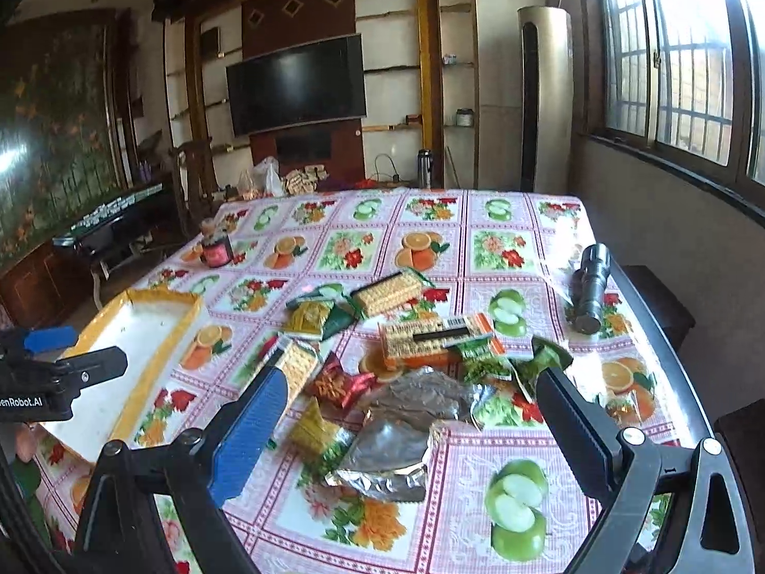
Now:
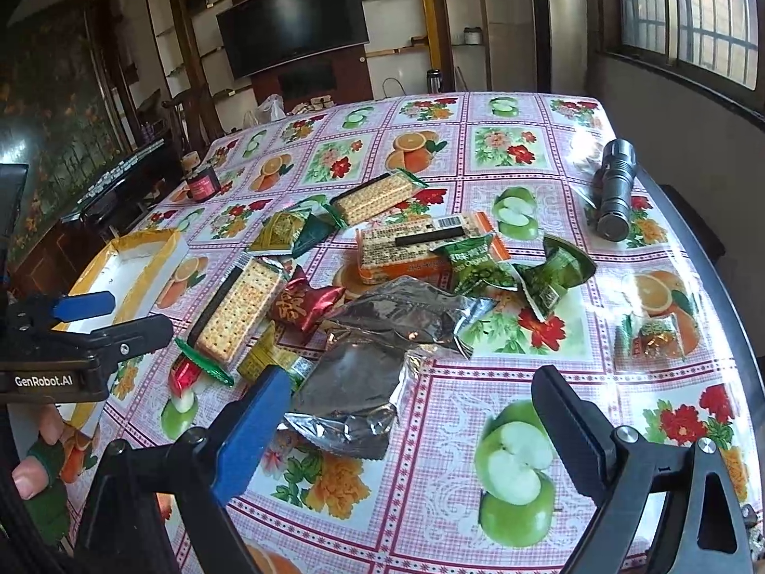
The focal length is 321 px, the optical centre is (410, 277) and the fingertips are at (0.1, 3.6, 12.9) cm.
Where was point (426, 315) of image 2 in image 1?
[445, 399]
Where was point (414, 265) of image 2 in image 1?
[430, 357]
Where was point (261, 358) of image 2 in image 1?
[311, 429]
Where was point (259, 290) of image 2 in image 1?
[299, 370]
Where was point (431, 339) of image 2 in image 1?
[453, 416]
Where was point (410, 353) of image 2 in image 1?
[434, 427]
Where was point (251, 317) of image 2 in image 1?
[294, 392]
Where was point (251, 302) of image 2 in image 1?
[293, 380]
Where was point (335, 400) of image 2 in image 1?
[380, 462]
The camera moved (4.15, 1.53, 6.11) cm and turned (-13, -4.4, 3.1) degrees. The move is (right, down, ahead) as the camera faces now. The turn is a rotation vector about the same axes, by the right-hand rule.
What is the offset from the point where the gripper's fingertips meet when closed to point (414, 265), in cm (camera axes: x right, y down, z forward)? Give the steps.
Match in image 1: (430, 357)
Lens distortion: small
Corrected for the turn = (430, 357) rotated by (13, 4.4, -3.1) degrees = (456, 281)
Shift in x = 456 − 414 = 42 px
Pixels from centre = 456 − 410 = 46 px
Depth = (focal length × move right − pixels from centre × move ahead) / shift = (321 × 4.15 − 46 × 6.11) / 42 = (1332.15 − 281.06) / 42 = 1051.09 / 42 = 25.0 cm
Right of the camera = (x − centre x) × depth / focal length = (414 − 410) × 25.0 / 321 = 0.3 cm
Down from the camera = (y − centre y) × depth / focal length = (265 − 277) × 25.0 / 321 = -0.9 cm
From the fingertips = (right, down, depth) − fingertips = (0.3, -0.9, 25.0) − (0.1, 3.6, 12.9) = (0.2, -4.5, 12.1) cm
Would the fingertips close on that exact spot? no
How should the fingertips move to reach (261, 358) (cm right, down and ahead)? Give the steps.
Match in image 1: (311, 429)
Lens distortion: noticeable, but triangulation still works here
Corrected for the turn = (311, 429) rotated by (13, 4.4, -3.1) degrees = (350, 349)
Shift in x = 350 − 261 = 89 px
Pixels from centre = 350 − 410 = -60 px
Depth = (focal length × move right − pixels from centre × move ahead) / shift = (321 × 4.15 − (-60) × 6.11) / 89 = (1332.15 − (-366.6)) / 89 = 1698.75 / 89 = 19.1 cm
Right of the camera ≈ -9.9 cm
Down from the camera ≈ 5.4 cm
From the fingertips = (right, down, depth) − fingertips = (-9.9, 5.4, 19.1) − (0.1, 3.6, 12.9) = (-10.0, 1.8, 6.2) cm
Would the fingertips close on that exact spot? no
